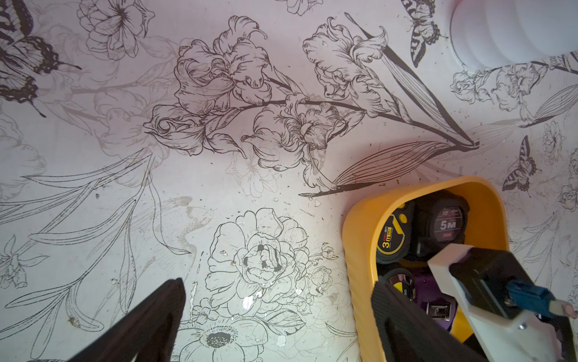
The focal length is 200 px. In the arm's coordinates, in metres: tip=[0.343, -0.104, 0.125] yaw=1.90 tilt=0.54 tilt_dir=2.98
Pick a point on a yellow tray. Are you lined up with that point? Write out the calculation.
Yellow tray: pixel (486, 230)
Spot straight below the gripper: (250, 231)
Error right in the image ≈ 0.246 m
Error up in the image ≈ -0.003 m
Image right, in the arm's axes = (cos(yaw), sin(yaw)) = (cos(1.90), sin(1.90)) = (-0.323, 0.946)
Image up, in the arm's axes = (-sin(yaw), cos(yaw)) = (-0.946, -0.323)
Move = error right × image right + error up × image up = 0.246 × (-0.323, 0.946) + (-0.003) × (-0.946, -0.323) = (-0.077, 0.234) m
New position = tip + move = (0.343, -0.104) + (-0.077, 0.234) = (0.266, 0.130) m
Distance to move = √((-0.077)² + 0.234²) = 0.246 m
Lined up (within 0.02 m)? 0.246 ≥ 0.02, so no
